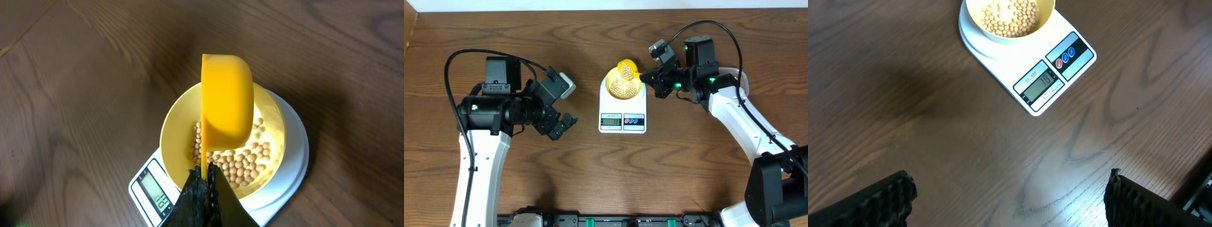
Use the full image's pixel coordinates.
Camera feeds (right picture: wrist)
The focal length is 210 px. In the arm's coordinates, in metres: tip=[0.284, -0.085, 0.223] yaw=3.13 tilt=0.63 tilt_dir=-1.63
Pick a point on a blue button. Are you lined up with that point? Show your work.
Blue button: pixel (1066, 59)
Going straight down, the gripper lands at: (1004, 160)
Error right in the picture ≈ 0.098 m
Error up in the picture ≈ 0.162 m
Picture right, in the arm's axes = (cos(yaw), sin(yaw)) = (cos(3.13), sin(3.13)) = (-1.000, 0.012)
Picture up, in the arm's axes = (-sin(yaw), cos(yaw)) = (-0.012, -1.000)
Move = error right × picture right + error up × picture up = 0.098 × (-1.000, 0.012) + 0.162 × (-0.012, -1.000) = (-0.100, -0.161) m
Target = tip + move = (0.284, -0.085) + (-0.100, -0.161) = (0.184, -0.246) m
Length of the move = √((-0.100)² + (-0.161)²) = 0.190 m
Lined up (within 0.02 m)? 0.190 ≥ 0.02, so no
